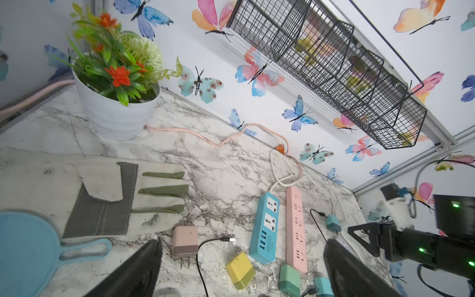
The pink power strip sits 44.9 centimeters from the camera.
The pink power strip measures 5.2 centimeters across.
